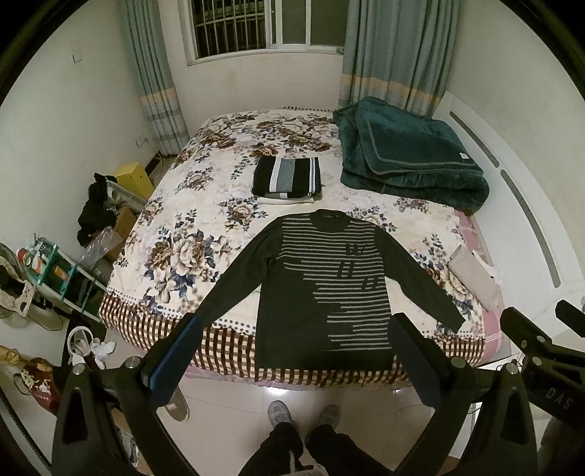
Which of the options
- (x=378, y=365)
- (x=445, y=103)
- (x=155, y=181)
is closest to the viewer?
(x=378, y=365)

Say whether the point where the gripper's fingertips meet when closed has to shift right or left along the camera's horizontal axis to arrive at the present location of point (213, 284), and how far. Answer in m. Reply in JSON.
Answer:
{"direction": "left", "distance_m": 0.291}

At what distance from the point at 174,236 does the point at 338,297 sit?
0.727 metres

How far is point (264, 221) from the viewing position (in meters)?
0.927

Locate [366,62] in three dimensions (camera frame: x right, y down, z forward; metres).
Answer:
(0.535, -1.379, 1.170)

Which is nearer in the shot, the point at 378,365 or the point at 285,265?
the point at 378,365

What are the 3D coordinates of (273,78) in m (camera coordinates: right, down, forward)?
(-0.171, -1.405, 1.460)

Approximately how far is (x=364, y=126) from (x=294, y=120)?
667mm

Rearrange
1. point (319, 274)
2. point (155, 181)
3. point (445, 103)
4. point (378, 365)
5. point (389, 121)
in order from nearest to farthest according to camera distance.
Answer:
point (378, 365)
point (319, 274)
point (389, 121)
point (445, 103)
point (155, 181)

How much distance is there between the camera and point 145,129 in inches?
67.42

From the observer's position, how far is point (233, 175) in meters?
1.092

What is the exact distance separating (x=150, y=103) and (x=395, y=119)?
2.146 meters

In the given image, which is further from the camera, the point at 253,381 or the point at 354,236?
the point at 354,236

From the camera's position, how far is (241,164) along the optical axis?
114.0 centimetres

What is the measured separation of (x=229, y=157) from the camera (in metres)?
1.187

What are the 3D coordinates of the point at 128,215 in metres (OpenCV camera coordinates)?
(-1.303, -0.261, 1.407)

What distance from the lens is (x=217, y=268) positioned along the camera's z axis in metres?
0.807

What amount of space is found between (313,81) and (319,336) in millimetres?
1813

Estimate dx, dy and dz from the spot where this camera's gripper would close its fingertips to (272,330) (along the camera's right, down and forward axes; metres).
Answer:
(-0.067, 0.222, 0.537)

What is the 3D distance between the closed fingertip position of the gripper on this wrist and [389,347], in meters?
0.645

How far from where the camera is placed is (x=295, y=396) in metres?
0.979

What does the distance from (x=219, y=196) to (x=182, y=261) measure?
365 mm

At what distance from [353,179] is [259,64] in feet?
4.471

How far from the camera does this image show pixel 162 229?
912 millimetres

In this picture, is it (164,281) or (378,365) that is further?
(164,281)

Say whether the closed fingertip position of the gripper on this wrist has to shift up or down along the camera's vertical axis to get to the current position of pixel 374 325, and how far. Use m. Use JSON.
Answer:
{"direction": "down", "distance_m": 0.215}

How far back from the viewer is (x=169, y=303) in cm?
72.0
